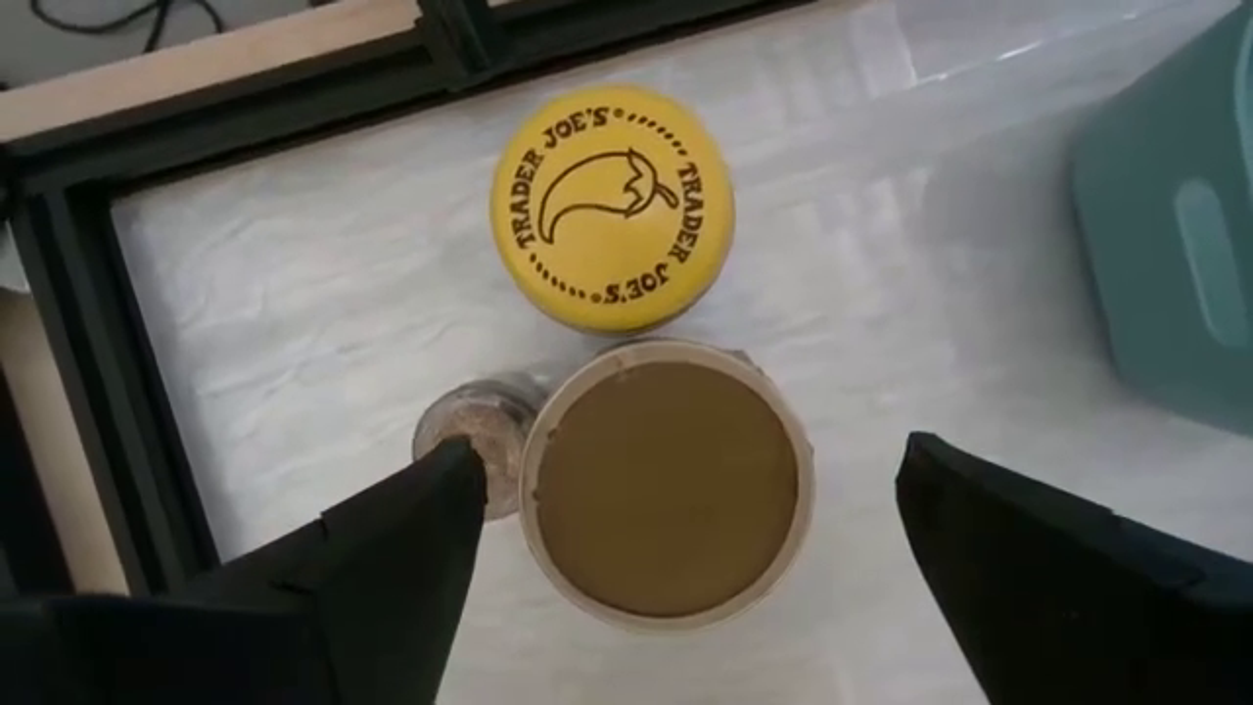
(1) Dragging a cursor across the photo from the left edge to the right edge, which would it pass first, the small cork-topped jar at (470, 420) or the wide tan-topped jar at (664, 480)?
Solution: the small cork-topped jar
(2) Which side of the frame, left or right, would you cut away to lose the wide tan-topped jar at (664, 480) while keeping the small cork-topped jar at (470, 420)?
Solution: right
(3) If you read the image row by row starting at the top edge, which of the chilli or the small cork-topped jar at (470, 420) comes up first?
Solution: the chilli
